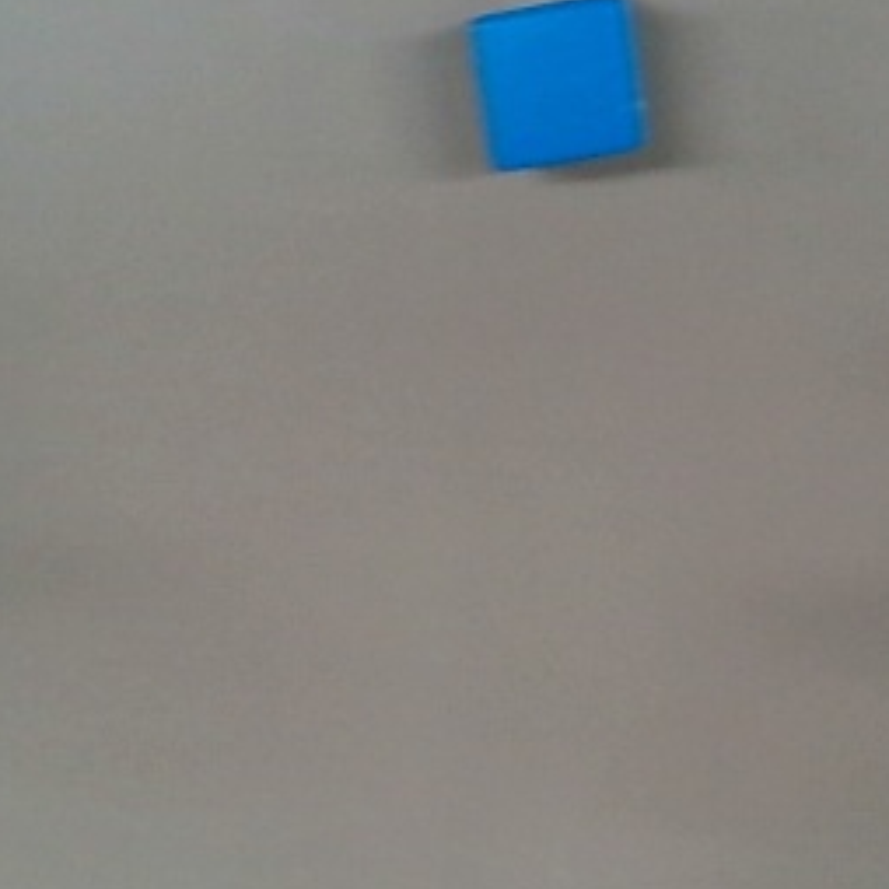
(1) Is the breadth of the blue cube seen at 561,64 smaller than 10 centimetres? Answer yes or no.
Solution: Yes.
